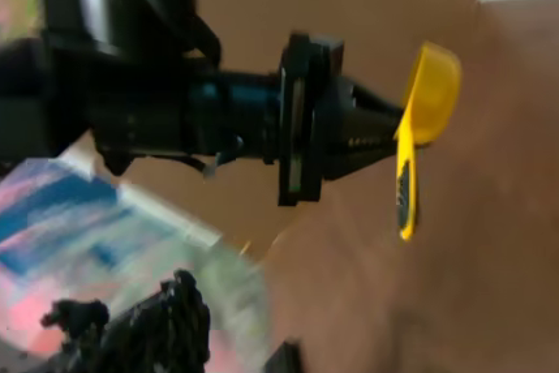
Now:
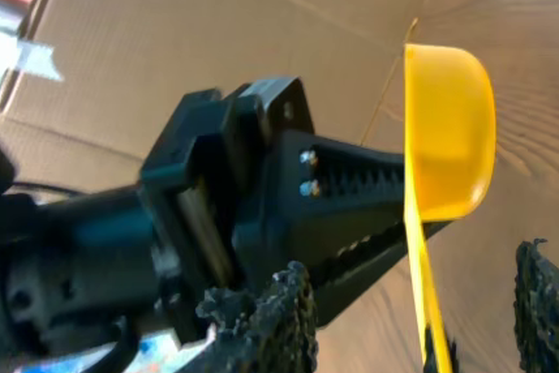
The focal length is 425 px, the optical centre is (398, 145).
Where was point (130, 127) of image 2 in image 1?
hidden
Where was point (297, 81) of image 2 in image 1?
moved
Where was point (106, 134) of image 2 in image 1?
hidden
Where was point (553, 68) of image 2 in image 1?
[552, 113]
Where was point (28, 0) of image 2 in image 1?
out of view
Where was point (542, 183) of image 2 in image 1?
[522, 199]
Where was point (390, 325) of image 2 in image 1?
[357, 293]
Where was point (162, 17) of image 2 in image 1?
out of view
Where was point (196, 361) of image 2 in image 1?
on the gripper
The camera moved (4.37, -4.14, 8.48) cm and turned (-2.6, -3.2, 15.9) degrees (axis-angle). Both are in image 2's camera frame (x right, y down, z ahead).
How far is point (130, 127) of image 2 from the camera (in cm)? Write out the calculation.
Match in image 1: hidden, so can't triangulate
Estimated depth ≈ 75.4 cm
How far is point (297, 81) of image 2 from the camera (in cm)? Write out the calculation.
Match in image 1: it moved, so can't triangulate
Estimated depth ≈ 21.0 cm
